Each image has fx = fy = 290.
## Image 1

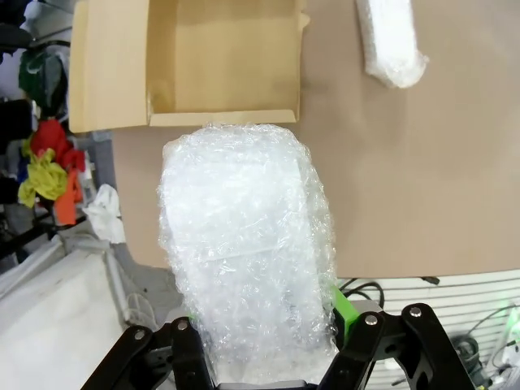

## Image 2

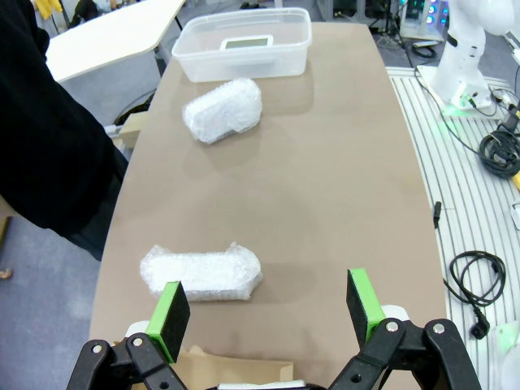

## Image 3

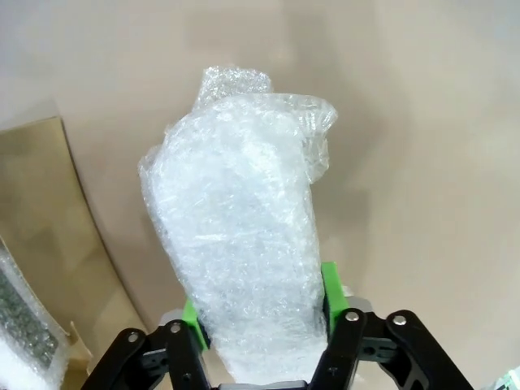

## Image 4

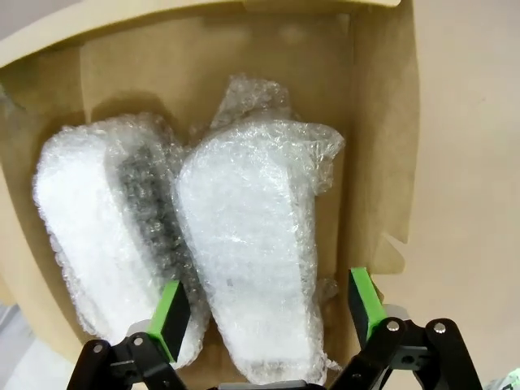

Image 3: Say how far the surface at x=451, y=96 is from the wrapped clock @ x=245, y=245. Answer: 6.4 inches
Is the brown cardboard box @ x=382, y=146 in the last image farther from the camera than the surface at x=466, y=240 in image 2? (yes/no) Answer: no
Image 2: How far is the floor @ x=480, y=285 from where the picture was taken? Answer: 19.6 inches
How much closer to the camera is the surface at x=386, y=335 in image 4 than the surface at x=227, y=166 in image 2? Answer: 18.5 inches
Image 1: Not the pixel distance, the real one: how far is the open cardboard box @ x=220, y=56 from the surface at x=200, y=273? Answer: 14.6 inches
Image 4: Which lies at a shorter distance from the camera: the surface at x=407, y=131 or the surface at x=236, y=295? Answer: the surface at x=407, y=131
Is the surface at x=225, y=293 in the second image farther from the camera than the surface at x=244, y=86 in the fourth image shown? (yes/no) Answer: yes
